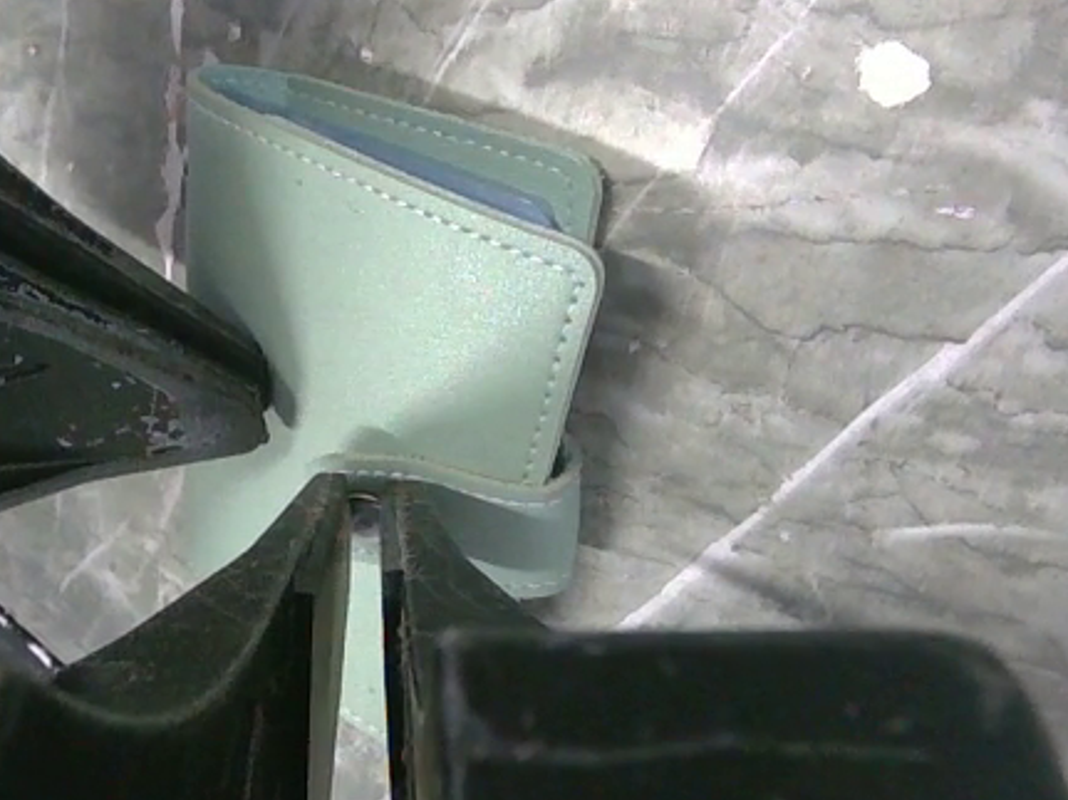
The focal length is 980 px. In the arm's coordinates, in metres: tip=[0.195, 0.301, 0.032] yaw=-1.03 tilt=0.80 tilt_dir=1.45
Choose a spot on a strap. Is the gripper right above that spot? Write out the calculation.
Strap: at (546, 523)
Going straight down, the gripper lands at: (398, 476)
Gap right in the image: about 0.023 m
Gap up in the image: about -0.002 m
Image right, in the arm's axes = (cos(yaw), sin(yaw)) = (cos(-1.03), sin(-1.03)) = (0.515, -0.857)
Image up, in the arm's axes = (-sin(yaw), cos(yaw)) = (0.857, 0.515)
Move = gap right * image right + gap up * image up = 0.023 * (0.515, -0.857) + (-0.002) * (0.857, 0.515) = (0.010, -0.021) m
New position = tip + move = (0.195, 0.301) + (0.010, -0.021) = (0.205, 0.280) m
Distance to move = sqrt(0.010^2 + (-0.021)^2) = 0.023 m
Lined up (within 0.02 m)? 0.023 >= 0.02, so no
